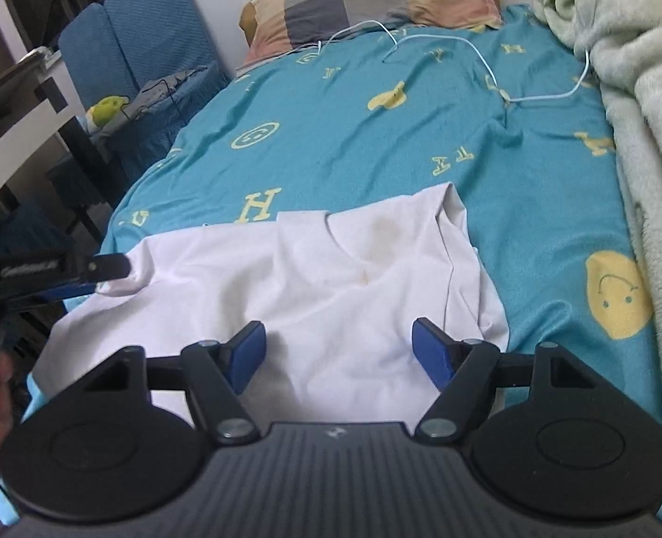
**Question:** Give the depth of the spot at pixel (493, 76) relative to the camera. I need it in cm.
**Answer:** 42.8cm from the camera.

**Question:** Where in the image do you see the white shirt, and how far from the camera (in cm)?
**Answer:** (314, 292), 19.0cm

